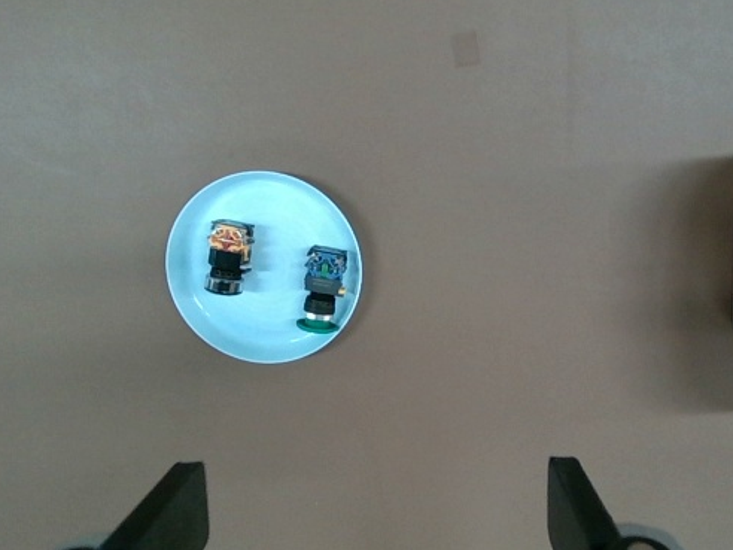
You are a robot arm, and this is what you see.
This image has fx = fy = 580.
Distance from the end of the fingers to the blue plate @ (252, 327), please. [inches] A rough figure will do.

17 in

